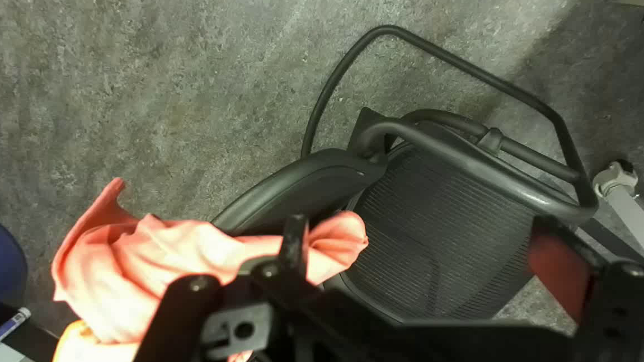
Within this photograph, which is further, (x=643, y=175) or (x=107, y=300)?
(x=643, y=175)

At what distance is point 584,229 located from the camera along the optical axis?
124.2 centimetres

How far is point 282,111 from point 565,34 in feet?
2.706

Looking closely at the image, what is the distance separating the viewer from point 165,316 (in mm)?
97

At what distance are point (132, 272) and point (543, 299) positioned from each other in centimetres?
146.4

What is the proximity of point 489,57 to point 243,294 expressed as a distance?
3.815 feet

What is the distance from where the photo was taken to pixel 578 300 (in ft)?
0.412

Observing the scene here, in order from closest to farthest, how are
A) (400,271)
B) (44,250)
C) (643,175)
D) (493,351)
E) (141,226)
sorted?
(493,351)
(141,226)
(400,271)
(643,175)
(44,250)

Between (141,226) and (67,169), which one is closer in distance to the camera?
(141,226)

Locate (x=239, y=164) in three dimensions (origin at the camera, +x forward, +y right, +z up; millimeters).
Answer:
(1454, -289, 59)

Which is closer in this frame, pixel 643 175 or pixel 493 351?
pixel 493 351

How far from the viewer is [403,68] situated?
1177 millimetres

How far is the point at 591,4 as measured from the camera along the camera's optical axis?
0.995m

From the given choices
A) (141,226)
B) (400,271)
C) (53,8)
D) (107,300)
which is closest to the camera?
(107,300)

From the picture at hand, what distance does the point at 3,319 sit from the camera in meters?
2.190

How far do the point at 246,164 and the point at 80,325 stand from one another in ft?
3.571

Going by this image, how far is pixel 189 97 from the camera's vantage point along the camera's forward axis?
139.4 centimetres

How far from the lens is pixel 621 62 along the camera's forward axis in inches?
40.58

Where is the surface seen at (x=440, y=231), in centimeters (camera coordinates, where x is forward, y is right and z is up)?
(89.6, 26.2, -11.1)

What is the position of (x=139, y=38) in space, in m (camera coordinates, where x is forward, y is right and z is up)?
(1.349, -0.591, 0.461)

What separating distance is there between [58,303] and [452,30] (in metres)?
2.187

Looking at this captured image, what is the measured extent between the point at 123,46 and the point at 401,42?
35.72 inches

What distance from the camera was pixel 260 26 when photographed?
123.5cm
